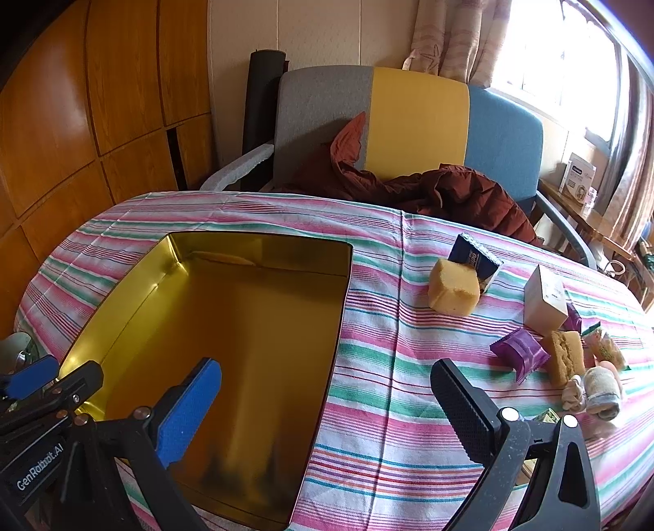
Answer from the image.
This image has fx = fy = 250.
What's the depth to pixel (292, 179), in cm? 81.2 centimeters
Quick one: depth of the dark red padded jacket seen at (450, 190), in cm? 54.6 centimeters
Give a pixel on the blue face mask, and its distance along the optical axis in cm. not in frame
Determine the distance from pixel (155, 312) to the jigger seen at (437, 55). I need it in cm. no jigger visible
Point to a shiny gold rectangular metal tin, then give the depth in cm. (229, 343), 24.3 centimeters
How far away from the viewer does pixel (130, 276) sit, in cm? 25.8 centimeters
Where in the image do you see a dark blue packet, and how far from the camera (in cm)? (474, 255), 28.6 centimeters
